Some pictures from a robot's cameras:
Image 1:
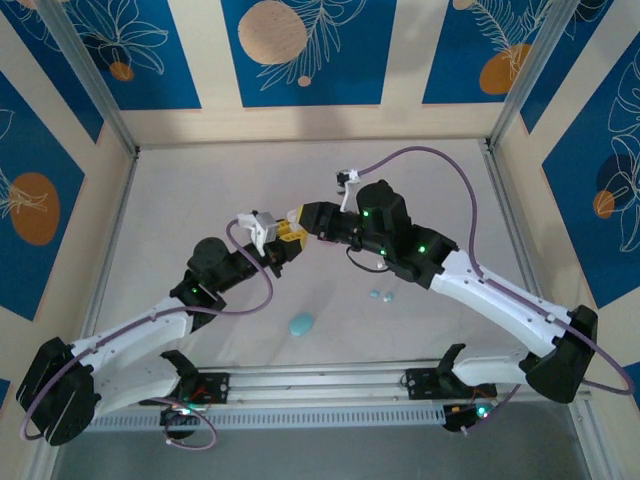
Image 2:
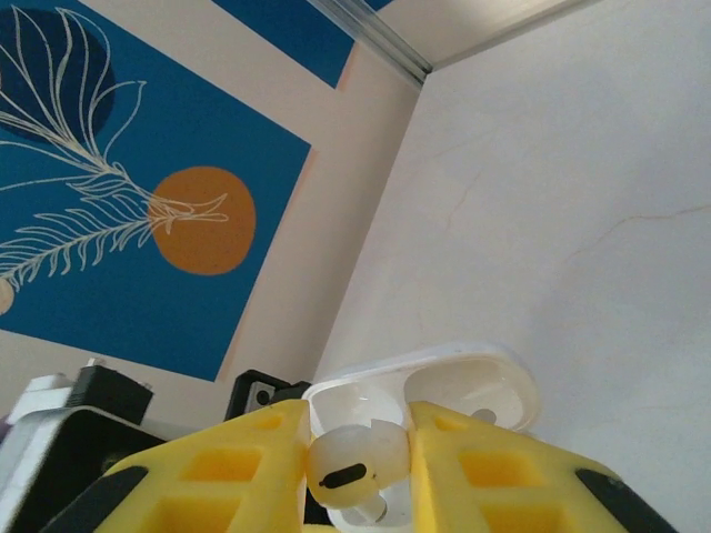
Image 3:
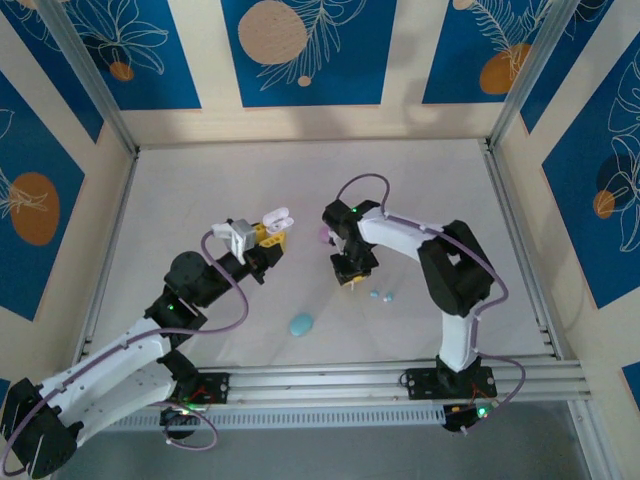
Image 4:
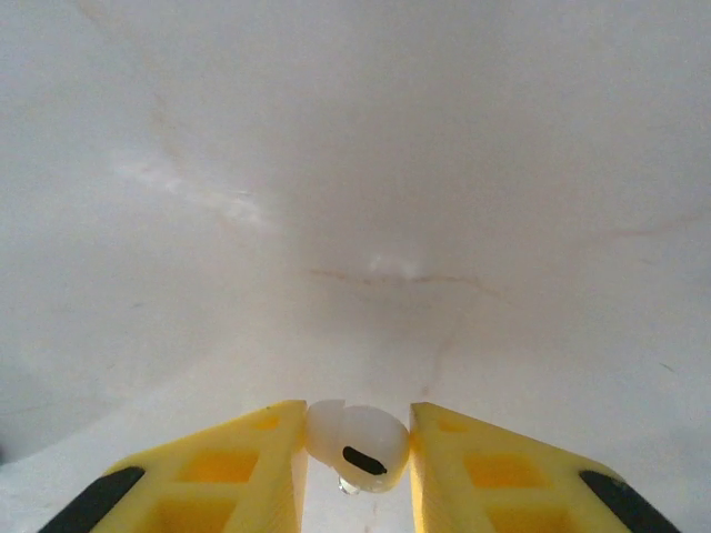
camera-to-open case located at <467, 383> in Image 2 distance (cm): 9.7
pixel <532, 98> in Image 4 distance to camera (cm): 7.3
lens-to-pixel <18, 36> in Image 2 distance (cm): 51.4
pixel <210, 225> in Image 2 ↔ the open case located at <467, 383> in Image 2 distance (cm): 61.0
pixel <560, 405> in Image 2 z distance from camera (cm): 38.0
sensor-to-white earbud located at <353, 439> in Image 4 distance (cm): 8.0
